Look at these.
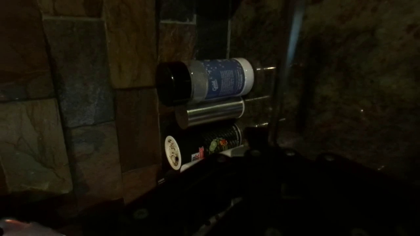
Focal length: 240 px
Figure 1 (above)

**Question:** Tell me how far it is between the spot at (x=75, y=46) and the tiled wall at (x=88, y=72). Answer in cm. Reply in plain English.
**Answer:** Somewhere around 2.4 cm.

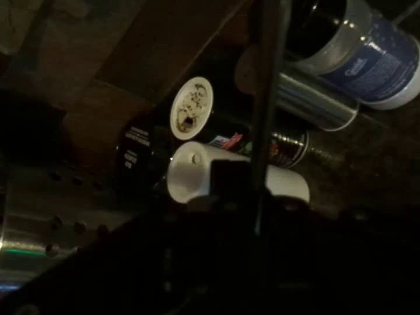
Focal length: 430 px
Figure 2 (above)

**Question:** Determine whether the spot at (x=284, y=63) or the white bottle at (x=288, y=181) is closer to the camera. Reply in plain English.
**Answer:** The spot at (x=284, y=63), I think.

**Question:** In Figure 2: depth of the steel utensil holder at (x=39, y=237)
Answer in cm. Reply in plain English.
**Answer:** 22.6 cm from the camera.

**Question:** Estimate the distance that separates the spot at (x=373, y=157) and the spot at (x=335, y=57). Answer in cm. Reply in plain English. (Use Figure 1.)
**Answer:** Close to 8.6 cm.

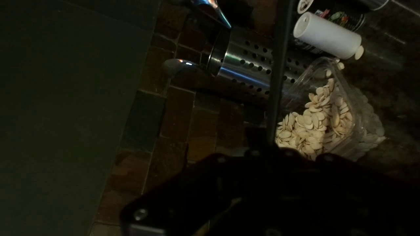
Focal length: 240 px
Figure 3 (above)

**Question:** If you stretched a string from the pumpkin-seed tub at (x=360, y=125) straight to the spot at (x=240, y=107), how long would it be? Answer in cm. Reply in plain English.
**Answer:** Roughly 23.5 cm in a straight line.

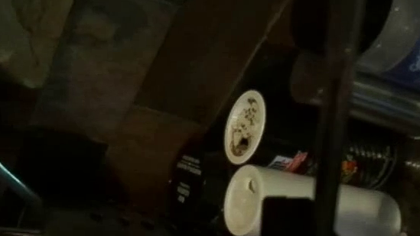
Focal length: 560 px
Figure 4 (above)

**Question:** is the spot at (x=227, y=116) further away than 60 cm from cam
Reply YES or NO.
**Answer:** NO

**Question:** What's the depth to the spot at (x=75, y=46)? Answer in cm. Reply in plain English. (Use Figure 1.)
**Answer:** Close to 21.1 cm.

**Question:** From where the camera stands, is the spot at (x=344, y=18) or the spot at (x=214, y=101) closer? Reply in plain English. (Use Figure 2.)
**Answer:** The spot at (x=344, y=18) is closer.

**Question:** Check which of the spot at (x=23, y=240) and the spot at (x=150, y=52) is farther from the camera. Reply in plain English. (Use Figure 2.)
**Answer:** The spot at (x=150, y=52), by depth.

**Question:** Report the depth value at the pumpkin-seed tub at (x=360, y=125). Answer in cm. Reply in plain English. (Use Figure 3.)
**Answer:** It's about 24.5 cm away.

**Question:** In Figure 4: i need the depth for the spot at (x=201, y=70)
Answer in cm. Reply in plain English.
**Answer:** Maybe 30.4 cm.

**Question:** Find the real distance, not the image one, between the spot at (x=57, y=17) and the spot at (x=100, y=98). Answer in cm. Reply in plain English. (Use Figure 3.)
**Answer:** ~17.5 cm

